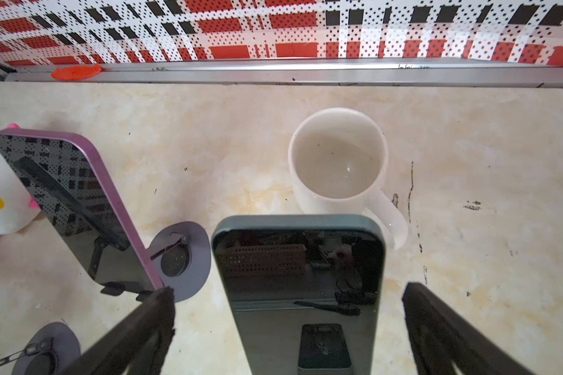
**Rotating the picture 90 degrees counterclockwise, which would sit farther left, the phone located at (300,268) or the mug? Answer in JSON.**
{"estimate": "the mug"}

**A robot reported the mug as the more distant object compared with the phone. Was that report accurate? Answer in JSON.**
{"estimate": "yes"}

**Taking the mug as zero, is the gripper's sideways error toward the camera's right or left? Answer in JSON.**
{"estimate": "left"}

**Compared with the mug, does the phone need the focus ring turned more toward infinity? Answer in JSON.**
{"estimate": "no"}

**Picture a shutter sliding down over the image from the top. Which gets covered first: the mug or the phone? Answer in JSON.**
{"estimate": "the mug"}

